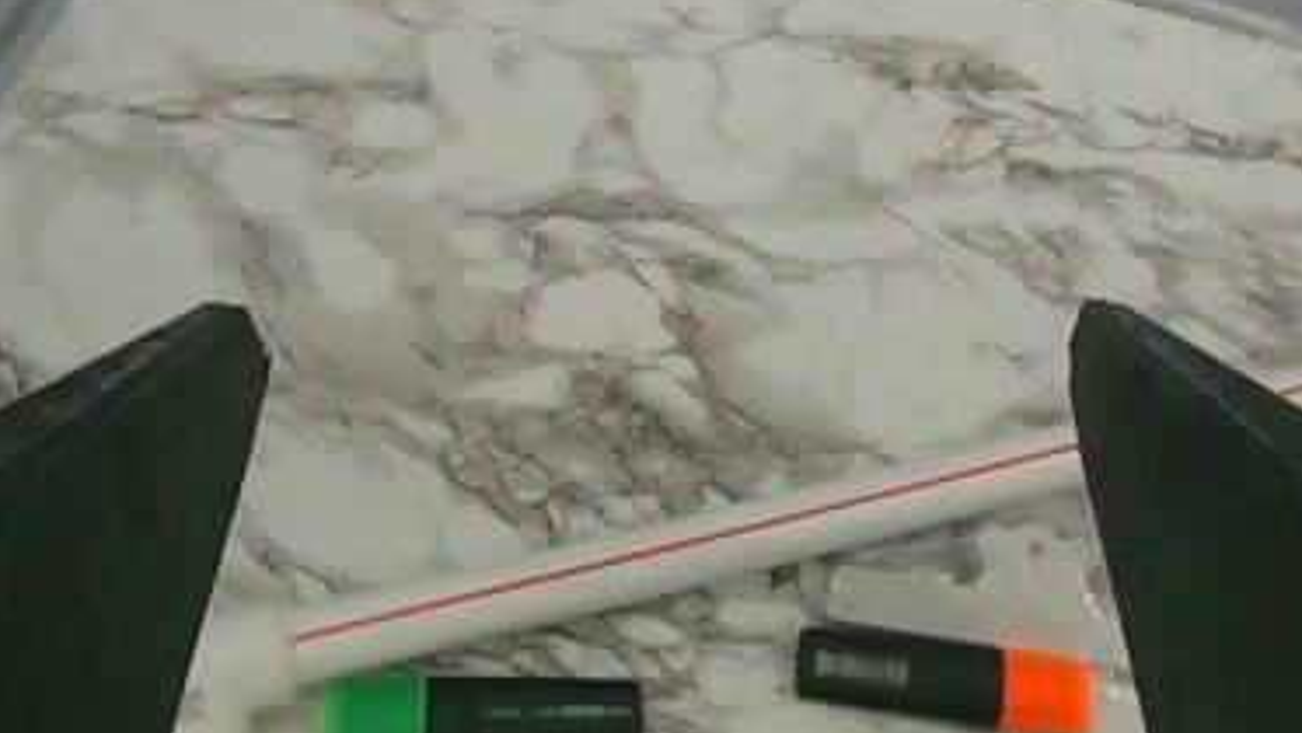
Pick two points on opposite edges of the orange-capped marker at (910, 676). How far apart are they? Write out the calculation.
Physical size ≈ 10.6 cm
Endpoints: (796, 661), (1090, 701)
Size in pixels = √((1090 − 796)² + (701 − 661)²) = 297 px
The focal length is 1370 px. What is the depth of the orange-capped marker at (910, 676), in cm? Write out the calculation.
Depth = focal length × physical size ÷ size in pixels = 1370 × 10.6 ÷ 297 = 48.9 cm
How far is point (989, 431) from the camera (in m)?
0.55
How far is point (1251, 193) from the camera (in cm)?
64.1
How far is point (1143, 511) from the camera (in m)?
0.12
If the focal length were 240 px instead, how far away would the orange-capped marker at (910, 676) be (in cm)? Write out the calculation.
Depth = focal length × physical size ÷ size in pixels = 240 × 10.6 ÷ 297 = 8.6 cm
